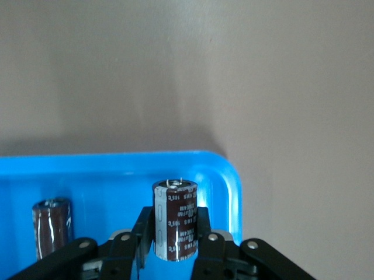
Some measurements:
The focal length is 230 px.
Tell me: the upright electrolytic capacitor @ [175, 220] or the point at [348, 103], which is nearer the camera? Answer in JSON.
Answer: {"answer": "upright electrolytic capacitor @ [175, 220]"}
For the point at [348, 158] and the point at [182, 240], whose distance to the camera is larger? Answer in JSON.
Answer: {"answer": "point at [348, 158]"}
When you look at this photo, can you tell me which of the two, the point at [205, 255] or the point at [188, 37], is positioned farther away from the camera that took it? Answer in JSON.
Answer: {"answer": "point at [188, 37]"}
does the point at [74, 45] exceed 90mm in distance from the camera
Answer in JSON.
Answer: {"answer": true}
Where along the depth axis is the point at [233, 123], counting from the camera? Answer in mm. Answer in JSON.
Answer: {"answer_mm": 220}
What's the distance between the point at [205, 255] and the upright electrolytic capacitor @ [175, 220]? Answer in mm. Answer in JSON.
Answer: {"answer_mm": 40}
